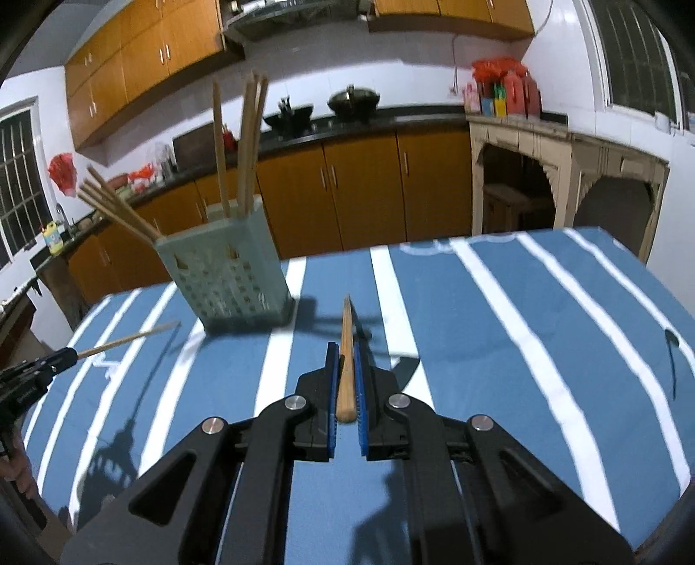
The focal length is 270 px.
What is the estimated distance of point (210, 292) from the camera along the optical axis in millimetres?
286

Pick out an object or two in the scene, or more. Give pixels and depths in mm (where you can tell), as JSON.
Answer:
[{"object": "holder", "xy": [226, 278], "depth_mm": 273}, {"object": "cream side table", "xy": [565, 144]}]

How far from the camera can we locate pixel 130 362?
292 millimetres

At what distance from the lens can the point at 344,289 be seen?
0.358 m

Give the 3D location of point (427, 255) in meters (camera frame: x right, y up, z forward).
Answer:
(0.123, 0.041, 0.394)

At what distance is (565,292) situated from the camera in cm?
27.0

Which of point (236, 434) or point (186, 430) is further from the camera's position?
point (186, 430)

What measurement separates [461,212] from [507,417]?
1.480m

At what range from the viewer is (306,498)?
0.494 feet

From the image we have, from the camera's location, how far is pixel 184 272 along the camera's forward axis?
26.7cm

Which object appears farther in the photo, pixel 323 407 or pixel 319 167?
pixel 319 167

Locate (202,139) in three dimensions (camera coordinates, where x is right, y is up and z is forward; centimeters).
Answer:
(-107.9, 106.5, 158.9)

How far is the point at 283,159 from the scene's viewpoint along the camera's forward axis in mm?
1266

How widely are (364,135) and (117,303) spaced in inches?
49.19

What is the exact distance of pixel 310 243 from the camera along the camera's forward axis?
1.558m

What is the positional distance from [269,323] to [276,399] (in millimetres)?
107

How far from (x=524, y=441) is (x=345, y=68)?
202.5 cm

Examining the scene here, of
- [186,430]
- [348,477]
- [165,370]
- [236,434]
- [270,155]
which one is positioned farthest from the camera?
[270,155]
